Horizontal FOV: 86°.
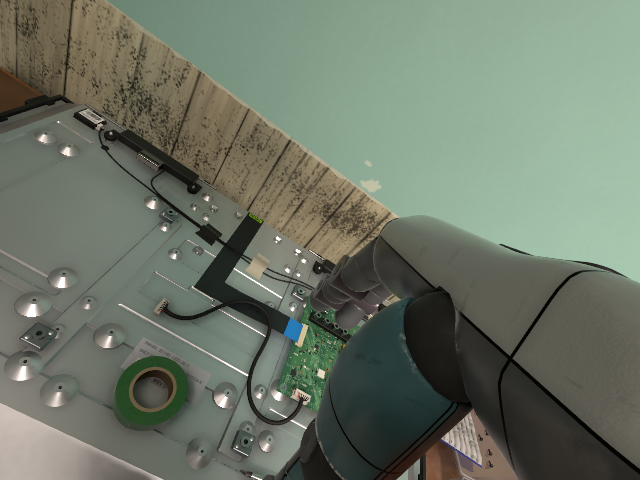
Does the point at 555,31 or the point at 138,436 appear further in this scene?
the point at 555,31

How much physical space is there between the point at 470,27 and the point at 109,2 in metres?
0.500

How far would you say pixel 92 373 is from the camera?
12.49 inches

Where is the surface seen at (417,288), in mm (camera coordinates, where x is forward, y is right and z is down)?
(109, 31, 16)

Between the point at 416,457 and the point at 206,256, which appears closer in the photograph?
the point at 416,457

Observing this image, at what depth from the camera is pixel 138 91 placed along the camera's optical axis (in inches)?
22.21

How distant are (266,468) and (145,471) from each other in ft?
0.376

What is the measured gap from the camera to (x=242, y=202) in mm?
641

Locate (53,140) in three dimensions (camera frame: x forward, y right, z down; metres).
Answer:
(0.445, -0.347, -0.130)

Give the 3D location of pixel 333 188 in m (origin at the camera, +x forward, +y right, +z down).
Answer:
(0.575, 0.023, -0.087)

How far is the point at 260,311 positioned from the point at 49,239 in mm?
247

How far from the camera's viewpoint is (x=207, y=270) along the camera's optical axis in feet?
1.480

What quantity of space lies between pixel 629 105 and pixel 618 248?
215 mm

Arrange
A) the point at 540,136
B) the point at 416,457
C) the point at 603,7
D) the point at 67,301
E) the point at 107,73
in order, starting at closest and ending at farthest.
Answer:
the point at 416,457, the point at 67,301, the point at 603,7, the point at 540,136, the point at 107,73

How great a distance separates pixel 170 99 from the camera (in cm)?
55.8

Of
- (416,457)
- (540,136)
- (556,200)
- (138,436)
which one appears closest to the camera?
(416,457)

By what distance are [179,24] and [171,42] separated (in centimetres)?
3.0

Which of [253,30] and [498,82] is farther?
[253,30]

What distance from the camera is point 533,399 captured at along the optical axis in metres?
0.063

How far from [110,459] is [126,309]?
0.139 metres

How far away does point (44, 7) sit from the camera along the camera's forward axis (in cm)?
52.3

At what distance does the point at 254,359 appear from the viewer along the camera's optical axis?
0.405 meters

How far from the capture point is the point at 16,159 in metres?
0.405
